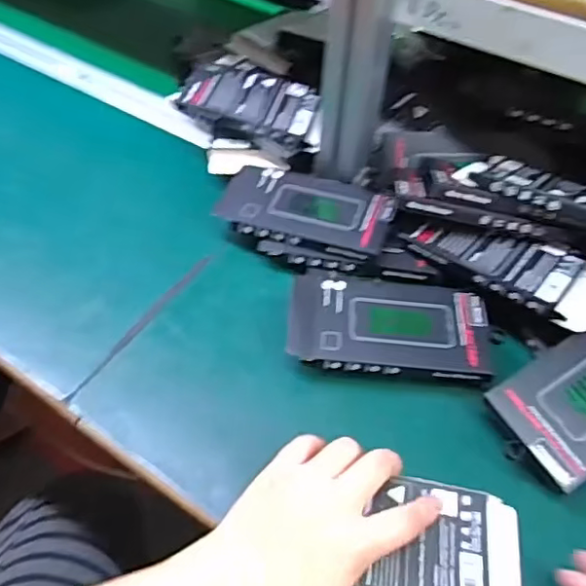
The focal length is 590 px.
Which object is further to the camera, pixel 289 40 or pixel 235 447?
pixel 289 40

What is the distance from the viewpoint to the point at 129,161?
24.37 inches

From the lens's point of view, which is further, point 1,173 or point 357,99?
point 1,173

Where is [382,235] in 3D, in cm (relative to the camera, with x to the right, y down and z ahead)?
(7.6, -5.0, 50.5)

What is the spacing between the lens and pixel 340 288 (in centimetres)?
48.2

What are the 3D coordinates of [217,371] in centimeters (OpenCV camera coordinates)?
(-5.9, 6.0, 46.9)

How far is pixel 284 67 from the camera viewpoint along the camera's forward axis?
62.5 cm

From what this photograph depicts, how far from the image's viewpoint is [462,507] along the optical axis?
0.398m

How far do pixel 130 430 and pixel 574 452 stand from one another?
0.304 m

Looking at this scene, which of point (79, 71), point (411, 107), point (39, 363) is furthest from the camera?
point (79, 71)

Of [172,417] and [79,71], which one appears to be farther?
[79,71]

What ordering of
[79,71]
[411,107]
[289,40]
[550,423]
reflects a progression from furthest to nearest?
[79,71]
[289,40]
[411,107]
[550,423]

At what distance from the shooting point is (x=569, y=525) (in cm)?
40.2

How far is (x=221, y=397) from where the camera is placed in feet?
1.498

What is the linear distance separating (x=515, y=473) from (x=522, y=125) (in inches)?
12.88

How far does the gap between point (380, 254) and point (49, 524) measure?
1.371ft

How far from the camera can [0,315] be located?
0.492 meters

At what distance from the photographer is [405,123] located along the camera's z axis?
0.564 m

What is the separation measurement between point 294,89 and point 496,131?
0.205 metres

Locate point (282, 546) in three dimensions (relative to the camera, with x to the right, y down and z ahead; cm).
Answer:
(-0.6, 13.8, 34.0)

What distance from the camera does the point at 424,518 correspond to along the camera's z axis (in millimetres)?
371

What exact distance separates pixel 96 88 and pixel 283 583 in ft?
1.897

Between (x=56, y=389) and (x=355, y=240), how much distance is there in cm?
26.2
